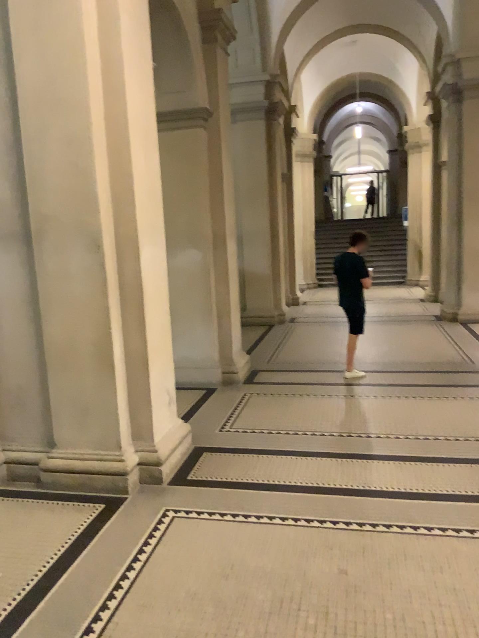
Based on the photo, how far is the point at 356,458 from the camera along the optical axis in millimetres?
4180

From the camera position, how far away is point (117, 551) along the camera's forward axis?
10.2 feet

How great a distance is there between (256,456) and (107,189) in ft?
7.81

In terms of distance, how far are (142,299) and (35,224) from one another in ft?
2.93

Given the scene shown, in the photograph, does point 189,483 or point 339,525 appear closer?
point 339,525

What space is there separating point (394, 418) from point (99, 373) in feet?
8.92

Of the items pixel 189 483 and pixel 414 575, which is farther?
pixel 189 483

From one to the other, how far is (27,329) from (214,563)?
7.23 feet

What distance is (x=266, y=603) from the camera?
263cm

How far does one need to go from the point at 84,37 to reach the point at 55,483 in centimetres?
310

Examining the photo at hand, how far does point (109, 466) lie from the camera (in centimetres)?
387

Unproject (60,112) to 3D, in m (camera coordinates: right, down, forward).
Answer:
(-1.21, -1.37, 3.57)

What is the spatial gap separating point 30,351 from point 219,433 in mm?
1821

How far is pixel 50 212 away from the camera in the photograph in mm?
3668

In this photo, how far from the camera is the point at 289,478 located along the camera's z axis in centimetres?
394

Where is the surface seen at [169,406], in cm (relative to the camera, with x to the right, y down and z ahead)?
(-57, 72, 428)

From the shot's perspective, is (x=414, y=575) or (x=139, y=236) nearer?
(x=414, y=575)

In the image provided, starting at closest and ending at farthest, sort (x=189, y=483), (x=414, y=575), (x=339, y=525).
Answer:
(x=414, y=575) < (x=339, y=525) < (x=189, y=483)

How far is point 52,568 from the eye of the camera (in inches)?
117

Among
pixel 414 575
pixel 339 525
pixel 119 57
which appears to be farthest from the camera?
pixel 119 57

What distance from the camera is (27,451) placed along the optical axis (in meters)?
4.07

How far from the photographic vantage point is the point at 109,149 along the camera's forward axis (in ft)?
12.0

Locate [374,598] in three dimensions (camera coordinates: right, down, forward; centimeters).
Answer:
(66, 138, 262)
